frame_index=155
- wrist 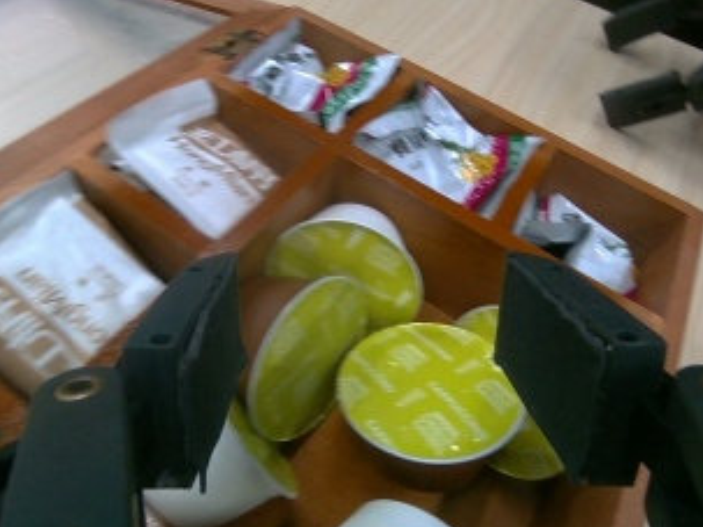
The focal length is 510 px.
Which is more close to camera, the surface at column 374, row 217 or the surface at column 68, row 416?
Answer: The surface at column 68, row 416.
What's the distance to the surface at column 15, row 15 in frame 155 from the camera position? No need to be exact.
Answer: 10in.
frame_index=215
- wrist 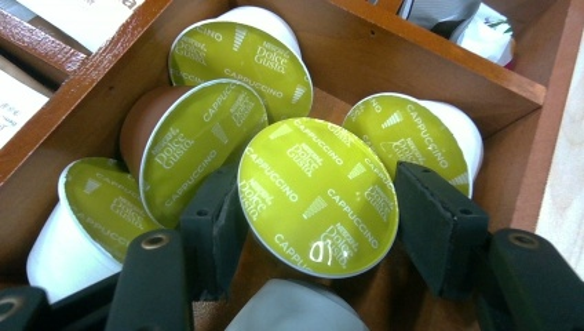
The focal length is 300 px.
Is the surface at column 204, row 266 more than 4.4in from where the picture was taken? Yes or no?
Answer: No.
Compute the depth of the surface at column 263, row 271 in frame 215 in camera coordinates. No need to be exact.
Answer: 5in.
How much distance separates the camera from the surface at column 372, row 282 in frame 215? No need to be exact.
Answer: 5in.
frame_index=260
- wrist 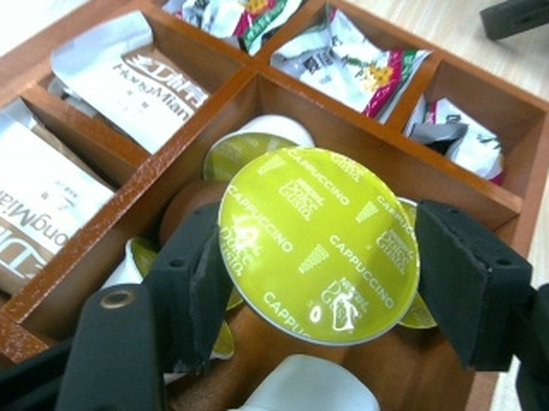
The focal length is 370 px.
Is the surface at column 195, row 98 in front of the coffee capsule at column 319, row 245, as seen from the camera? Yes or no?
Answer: No.
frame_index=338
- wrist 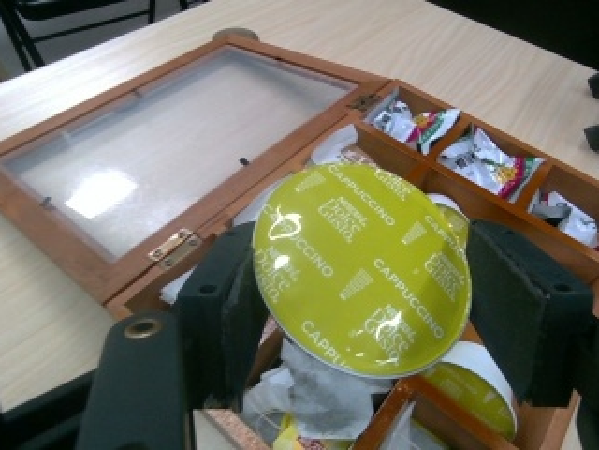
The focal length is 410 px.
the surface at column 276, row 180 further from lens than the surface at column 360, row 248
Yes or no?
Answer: Yes.
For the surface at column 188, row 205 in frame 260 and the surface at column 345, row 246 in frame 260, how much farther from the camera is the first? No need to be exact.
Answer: 2in.
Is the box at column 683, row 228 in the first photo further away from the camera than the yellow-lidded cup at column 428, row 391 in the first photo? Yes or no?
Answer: Yes.
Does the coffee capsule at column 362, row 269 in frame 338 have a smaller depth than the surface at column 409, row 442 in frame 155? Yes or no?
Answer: Yes.
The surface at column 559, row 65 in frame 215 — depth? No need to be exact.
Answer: 4in.
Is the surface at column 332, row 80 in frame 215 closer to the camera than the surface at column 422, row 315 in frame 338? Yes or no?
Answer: No.
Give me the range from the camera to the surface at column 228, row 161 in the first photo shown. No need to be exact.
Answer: 7in.
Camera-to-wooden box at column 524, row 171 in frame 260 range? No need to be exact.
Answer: 6in.
